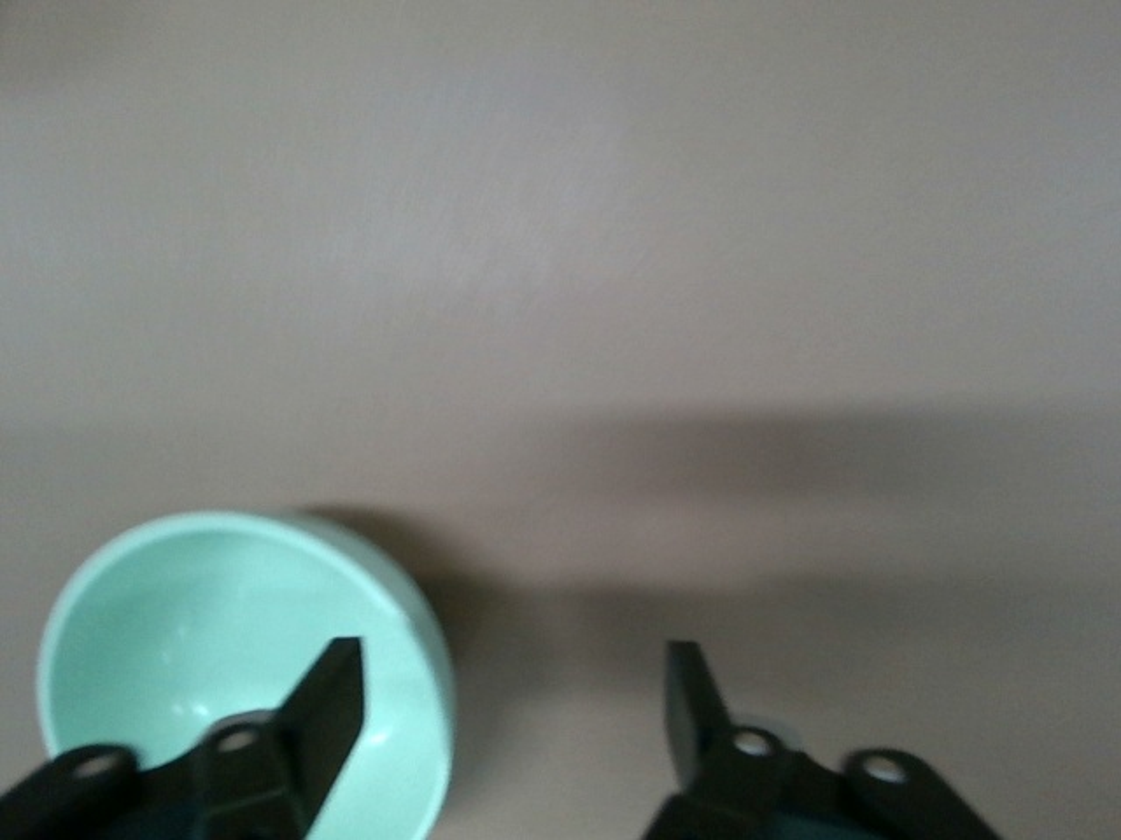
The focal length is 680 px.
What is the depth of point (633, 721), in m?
0.249
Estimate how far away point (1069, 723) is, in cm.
23.1
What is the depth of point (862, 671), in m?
0.237
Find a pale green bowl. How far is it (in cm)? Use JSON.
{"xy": [193, 622], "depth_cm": 25.1}
